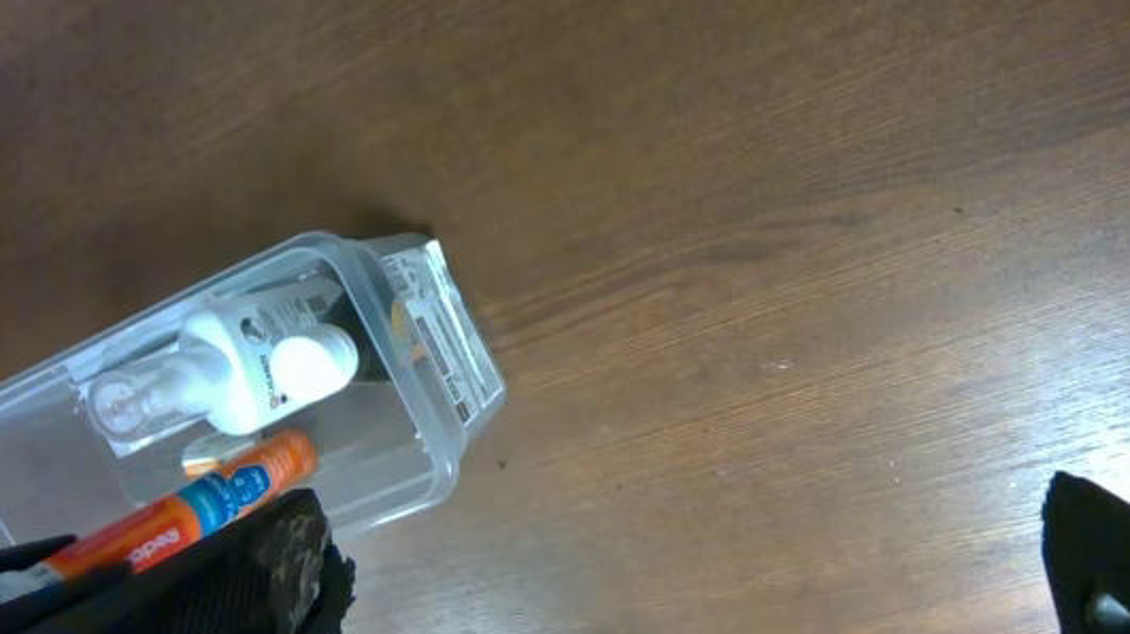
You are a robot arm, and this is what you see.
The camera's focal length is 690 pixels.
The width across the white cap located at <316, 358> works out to 1.4 in.
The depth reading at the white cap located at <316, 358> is 11.3 in.
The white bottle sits 11.9 in from the camera.
